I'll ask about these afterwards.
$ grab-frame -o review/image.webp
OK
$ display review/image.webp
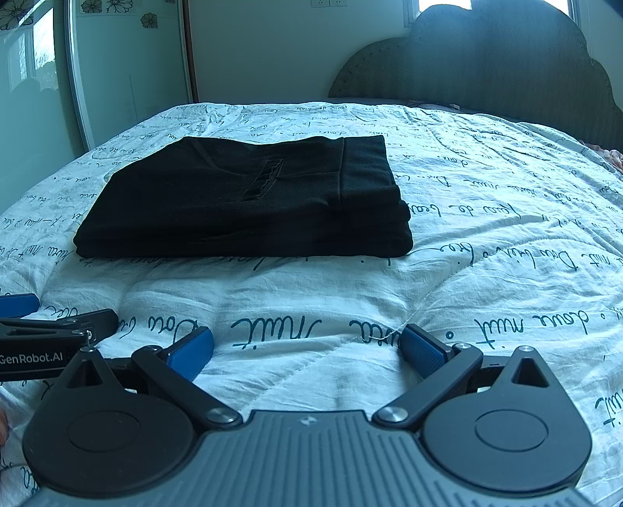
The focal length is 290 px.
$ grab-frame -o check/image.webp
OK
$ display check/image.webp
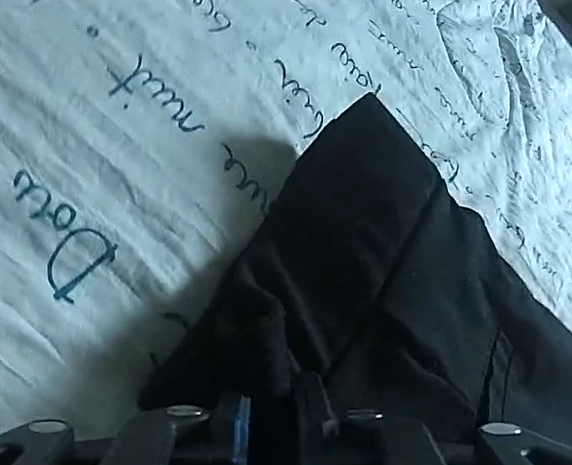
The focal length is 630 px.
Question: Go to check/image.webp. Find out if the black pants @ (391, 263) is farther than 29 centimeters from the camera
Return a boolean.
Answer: false

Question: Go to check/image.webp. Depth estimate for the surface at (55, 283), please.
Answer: 14.3 centimeters

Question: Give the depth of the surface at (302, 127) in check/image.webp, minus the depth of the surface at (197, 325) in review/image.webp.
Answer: 9.0 centimeters

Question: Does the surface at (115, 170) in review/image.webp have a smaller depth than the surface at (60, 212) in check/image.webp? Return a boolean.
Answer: false

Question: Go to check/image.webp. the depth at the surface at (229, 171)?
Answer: 20.6 centimeters

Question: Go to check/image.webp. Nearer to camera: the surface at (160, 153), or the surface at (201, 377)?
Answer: the surface at (201, 377)

